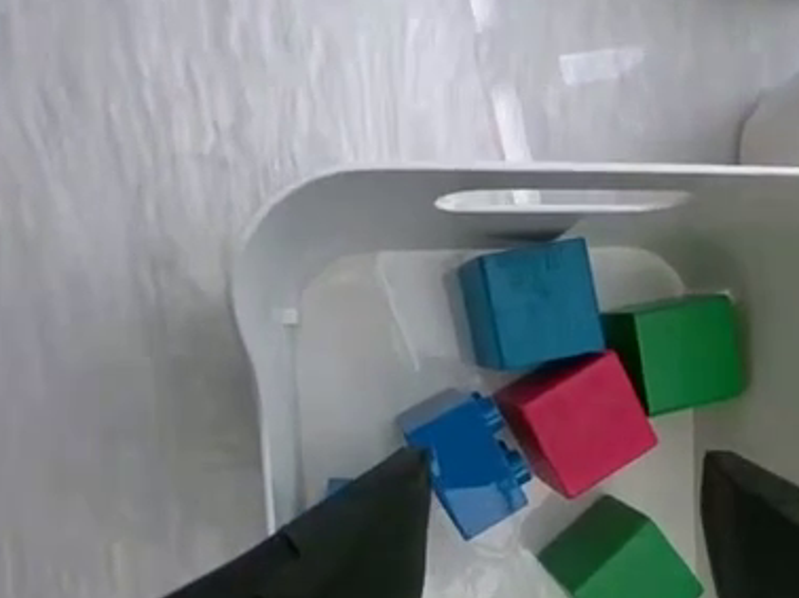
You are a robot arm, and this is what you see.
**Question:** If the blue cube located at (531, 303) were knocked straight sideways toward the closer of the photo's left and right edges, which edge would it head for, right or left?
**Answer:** Right.

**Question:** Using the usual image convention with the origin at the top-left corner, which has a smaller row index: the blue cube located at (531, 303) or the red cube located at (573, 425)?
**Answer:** The blue cube.

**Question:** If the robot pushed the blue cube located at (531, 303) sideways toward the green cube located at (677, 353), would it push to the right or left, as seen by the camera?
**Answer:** Right.

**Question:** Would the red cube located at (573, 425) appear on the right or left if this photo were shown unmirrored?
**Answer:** Right.

